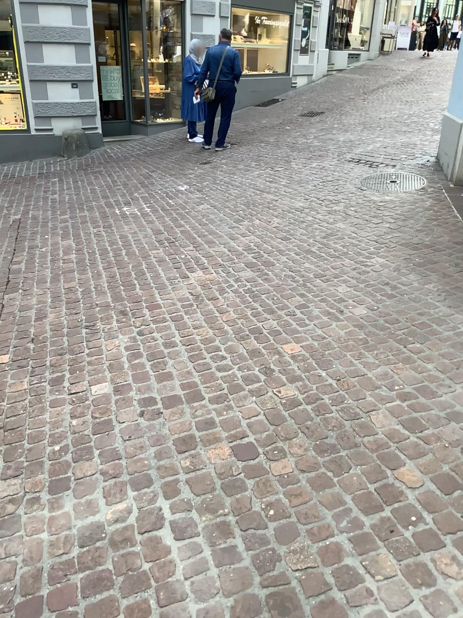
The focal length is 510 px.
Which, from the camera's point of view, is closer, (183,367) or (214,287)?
(183,367)

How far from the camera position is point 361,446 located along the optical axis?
6.85ft

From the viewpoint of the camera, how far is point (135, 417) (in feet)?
7.72

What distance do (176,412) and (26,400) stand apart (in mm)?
775

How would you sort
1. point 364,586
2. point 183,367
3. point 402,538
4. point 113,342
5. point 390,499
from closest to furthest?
point 364,586, point 402,538, point 390,499, point 183,367, point 113,342

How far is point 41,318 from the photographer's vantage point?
3365 millimetres

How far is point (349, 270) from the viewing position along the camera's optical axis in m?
3.75

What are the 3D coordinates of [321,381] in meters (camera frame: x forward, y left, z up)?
(2.52, -0.44, -0.39)

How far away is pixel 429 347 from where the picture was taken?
2760 millimetres

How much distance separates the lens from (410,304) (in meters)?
3.24

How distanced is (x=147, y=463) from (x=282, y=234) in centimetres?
283

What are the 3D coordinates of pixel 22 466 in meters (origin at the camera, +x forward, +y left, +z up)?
(2.12, 0.86, -0.68)

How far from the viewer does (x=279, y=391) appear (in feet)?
8.09

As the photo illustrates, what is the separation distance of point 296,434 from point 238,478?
13.5 inches

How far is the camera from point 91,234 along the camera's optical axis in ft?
16.1

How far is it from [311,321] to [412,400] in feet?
2.90

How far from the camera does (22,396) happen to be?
2578 millimetres

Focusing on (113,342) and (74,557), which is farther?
(113,342)

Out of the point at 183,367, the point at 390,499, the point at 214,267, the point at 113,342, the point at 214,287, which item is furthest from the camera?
the point at 214,267

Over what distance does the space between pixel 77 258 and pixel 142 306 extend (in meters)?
1.26

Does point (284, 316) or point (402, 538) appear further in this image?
point (284, 316)

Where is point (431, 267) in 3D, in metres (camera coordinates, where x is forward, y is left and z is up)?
(3.72, -1.46, 0.25)

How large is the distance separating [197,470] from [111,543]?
42cm
